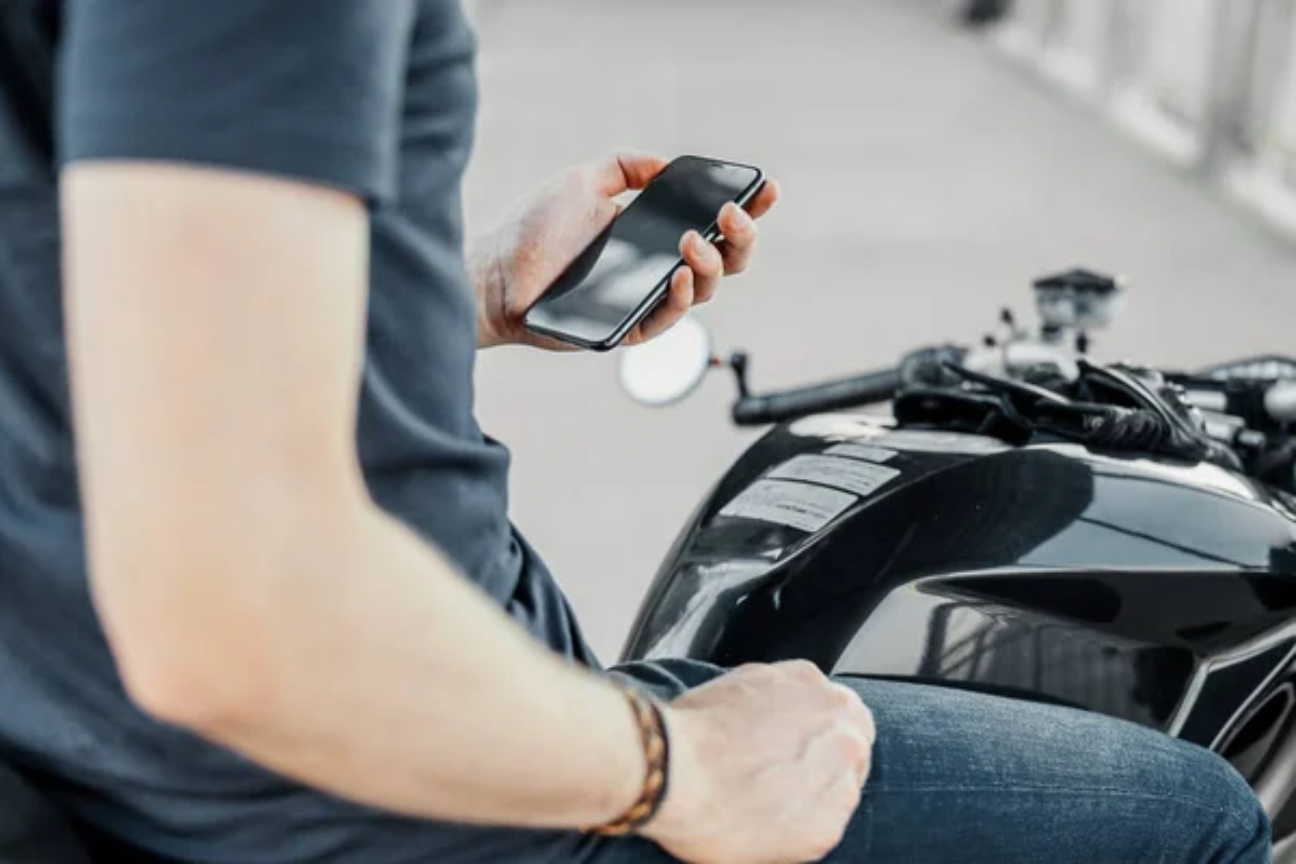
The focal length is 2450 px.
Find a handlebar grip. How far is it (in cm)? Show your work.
Pixel: (817, 398)
Opposite edges: (735, 415), (899, 381)
Size in the image = sqrt((899 - 735)^2 + (415 - 381)^2) = 167 px
Actual size: about 11.4 cm
Distance = focal length * actual size / size in the image = 2450 * 11.4 / 167 = 167.2 cm
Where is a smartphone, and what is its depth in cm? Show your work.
Pixel: (640, 253)
Opposite edges: (554, 338), (735, 163)
Size in the image = sqrt((735 - 554)^2 + (338 - 163)^2) = 252 px
Actual size: about 14.1 cm
Distance = focal length * actual size / size in the image = 2450 * 14.1 / 252 = 137.1 cm
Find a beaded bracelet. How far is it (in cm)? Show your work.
Pixel: (653, 770)
Opposite edges: (631, 832), (655, 703)
Size in the image = sqrt((655 - 631)^2 + (832 - 703)^2) = 131 px
Actual size: about 5.6 cm
Distance = focal length * actual size / size in the image = 2450 * 5.6 / 131 = 104.7 cm
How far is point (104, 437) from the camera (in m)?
0.903
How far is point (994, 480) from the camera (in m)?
1.379
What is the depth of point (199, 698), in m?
0.922
